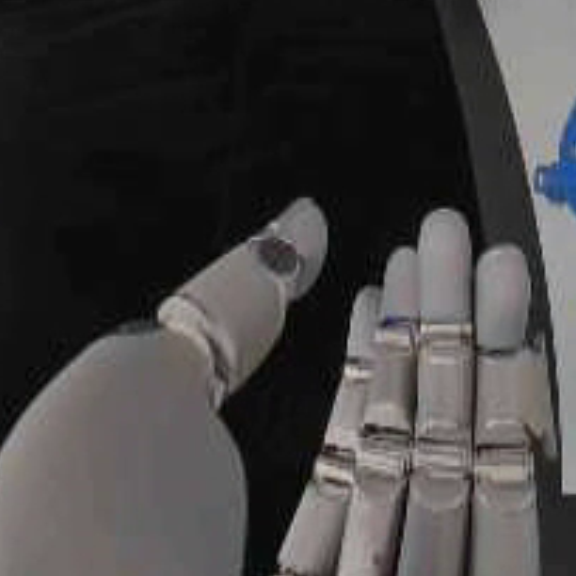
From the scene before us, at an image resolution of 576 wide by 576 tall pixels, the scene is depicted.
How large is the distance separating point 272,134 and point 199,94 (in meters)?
0.200

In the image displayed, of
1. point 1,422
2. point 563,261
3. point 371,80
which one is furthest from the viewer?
point 371,80

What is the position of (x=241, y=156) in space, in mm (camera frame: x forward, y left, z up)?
(774, 92, 217)

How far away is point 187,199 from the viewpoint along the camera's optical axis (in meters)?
0.750

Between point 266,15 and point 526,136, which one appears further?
point 266,15

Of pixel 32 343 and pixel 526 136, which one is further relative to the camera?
pixel 32 343

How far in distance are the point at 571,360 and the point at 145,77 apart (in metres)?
0.956

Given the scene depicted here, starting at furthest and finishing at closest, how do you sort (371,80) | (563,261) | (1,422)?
(371,80), (1,422), (563,261)

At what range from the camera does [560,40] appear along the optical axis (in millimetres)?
212

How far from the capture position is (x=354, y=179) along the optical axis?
74.4 centimetres

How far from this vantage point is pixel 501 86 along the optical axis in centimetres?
34.1

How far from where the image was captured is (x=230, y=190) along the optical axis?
751mm

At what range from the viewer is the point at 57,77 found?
0.911 metres

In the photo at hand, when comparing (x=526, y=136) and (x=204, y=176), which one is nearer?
(x=526, y=136)

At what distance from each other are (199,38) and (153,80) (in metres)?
0.146

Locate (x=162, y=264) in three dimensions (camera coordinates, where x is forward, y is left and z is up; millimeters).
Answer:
(708, 237, 41)

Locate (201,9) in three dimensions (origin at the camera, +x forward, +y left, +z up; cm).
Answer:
(93.4, 21.6, 60.4)

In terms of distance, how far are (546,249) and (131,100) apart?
88.7 cm

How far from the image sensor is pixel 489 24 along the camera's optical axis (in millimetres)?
330

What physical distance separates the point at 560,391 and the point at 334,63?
77.9 centimetres

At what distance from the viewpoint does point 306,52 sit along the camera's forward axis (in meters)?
0.857

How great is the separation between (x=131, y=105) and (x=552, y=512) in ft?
3.157

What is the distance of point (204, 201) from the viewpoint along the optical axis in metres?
0.746
